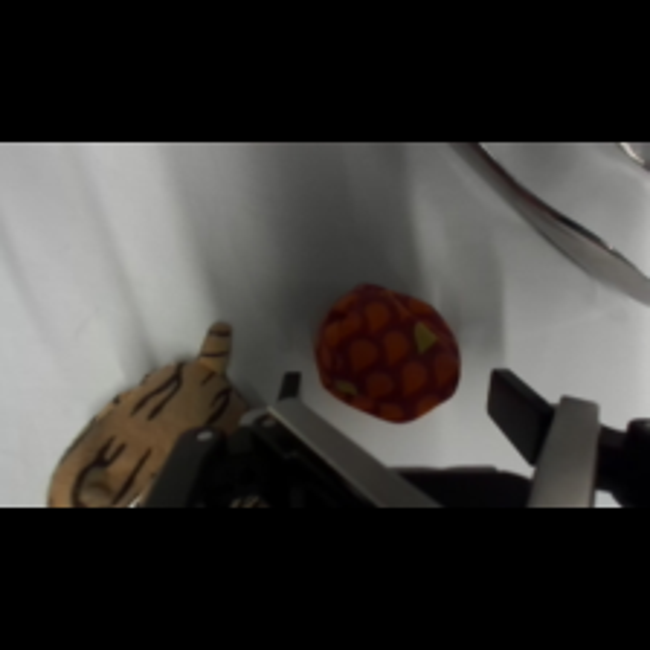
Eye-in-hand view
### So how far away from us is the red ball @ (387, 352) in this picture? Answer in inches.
5.9

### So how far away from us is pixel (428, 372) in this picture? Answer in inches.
5.9

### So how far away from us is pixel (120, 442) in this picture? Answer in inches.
5.0

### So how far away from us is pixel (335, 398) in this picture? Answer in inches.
7.7

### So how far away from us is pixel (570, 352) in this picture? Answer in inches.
7.7

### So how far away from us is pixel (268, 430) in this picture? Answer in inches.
4.0

